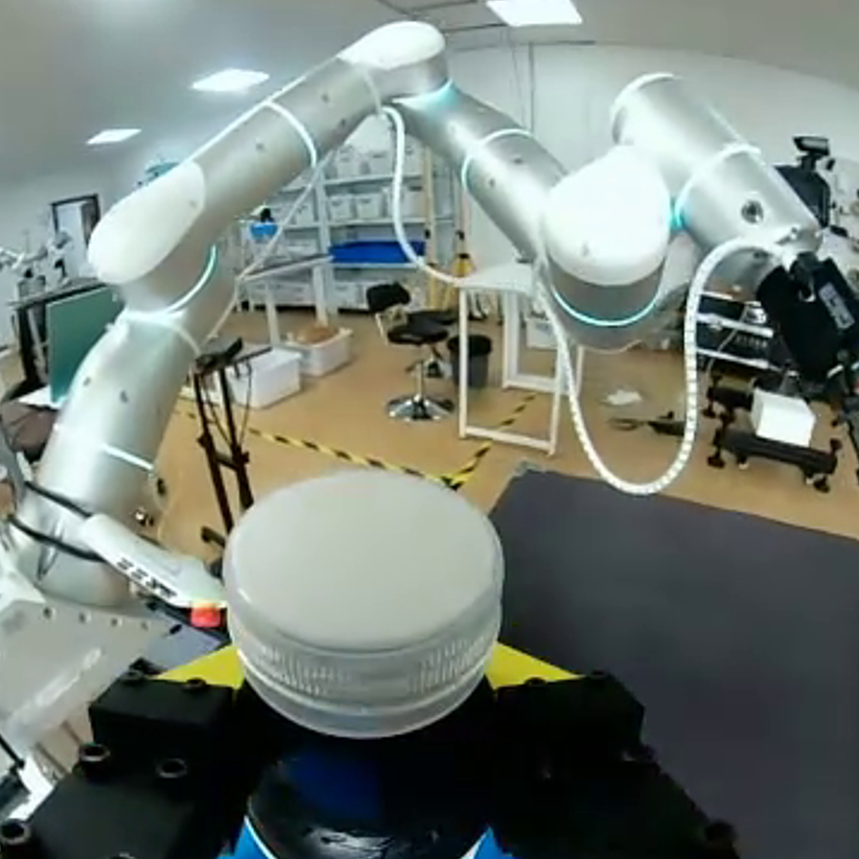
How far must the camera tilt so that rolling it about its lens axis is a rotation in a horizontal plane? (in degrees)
64°

